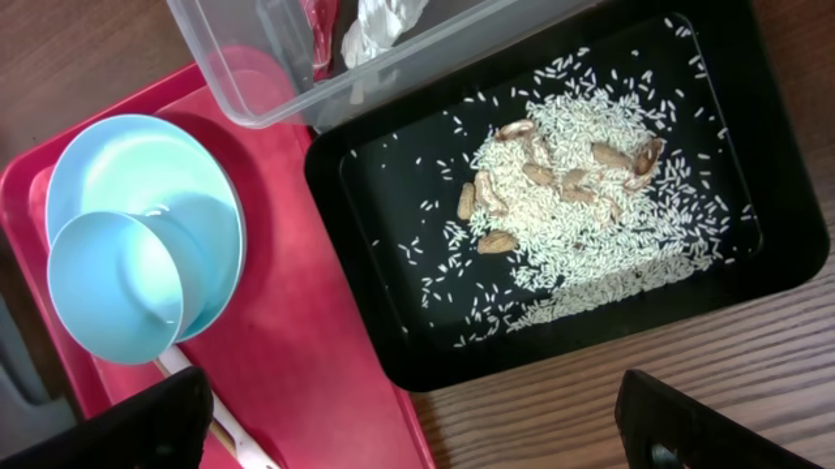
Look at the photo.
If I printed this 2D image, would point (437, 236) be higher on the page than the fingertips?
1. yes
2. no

1

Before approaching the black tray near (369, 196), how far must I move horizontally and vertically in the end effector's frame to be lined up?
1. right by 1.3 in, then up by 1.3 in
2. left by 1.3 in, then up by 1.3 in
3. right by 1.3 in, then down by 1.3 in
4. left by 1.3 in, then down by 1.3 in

4

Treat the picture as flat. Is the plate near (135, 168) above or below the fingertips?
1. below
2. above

2

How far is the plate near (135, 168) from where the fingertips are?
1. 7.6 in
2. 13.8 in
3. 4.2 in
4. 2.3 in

2

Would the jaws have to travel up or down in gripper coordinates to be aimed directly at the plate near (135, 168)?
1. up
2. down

2

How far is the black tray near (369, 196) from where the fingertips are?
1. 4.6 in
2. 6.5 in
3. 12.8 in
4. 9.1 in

4

